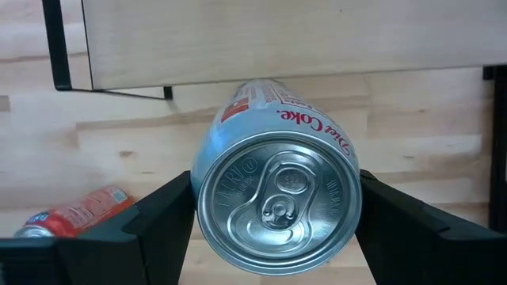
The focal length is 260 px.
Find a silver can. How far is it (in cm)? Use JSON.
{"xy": [277, 185], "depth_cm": 8.3}
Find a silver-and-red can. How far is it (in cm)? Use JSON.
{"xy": [66, 221], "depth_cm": 26.3}
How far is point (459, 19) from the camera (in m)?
0.174
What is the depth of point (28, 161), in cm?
37.6
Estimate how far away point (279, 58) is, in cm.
18.7
